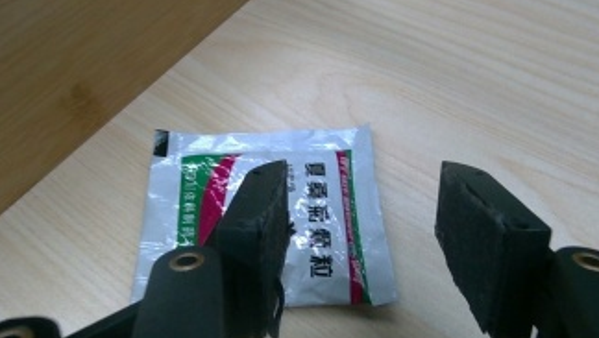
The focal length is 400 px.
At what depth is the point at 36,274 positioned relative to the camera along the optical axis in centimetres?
14.6

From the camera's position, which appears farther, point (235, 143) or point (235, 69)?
point (235, 69)

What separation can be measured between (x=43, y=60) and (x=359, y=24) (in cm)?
13.3

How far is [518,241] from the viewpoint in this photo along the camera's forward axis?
6.5 centimetres

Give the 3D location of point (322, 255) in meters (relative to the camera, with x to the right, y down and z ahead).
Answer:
(0.008, 0.028, 0.128)

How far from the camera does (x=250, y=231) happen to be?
0.07 meters

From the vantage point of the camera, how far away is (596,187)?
0.14 m

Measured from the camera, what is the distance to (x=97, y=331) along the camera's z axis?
63mm

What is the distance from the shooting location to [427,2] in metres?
0.20

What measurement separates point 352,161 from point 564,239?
7.9 cm

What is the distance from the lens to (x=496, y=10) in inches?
7.61

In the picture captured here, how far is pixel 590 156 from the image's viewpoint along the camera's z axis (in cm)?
14.8

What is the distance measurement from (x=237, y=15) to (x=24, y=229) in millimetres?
132

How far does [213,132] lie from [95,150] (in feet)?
0.16

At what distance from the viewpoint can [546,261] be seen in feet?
0.22

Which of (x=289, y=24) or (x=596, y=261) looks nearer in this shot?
(x=596, y=261)

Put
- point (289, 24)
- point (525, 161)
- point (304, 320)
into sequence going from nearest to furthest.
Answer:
point (304, 320), point (525, 161), point (289, 24)

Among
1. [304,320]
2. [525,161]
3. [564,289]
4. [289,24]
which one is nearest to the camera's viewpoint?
[564,289]

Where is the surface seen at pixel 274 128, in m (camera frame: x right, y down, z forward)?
(-0.010, -0.017, 0.169)

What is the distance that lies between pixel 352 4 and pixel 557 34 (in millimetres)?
100

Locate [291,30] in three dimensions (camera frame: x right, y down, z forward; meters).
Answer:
(-0.004, -0.068, 0.197)

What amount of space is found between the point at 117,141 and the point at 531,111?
6.82 inches

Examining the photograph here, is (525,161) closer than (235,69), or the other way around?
(525,161)
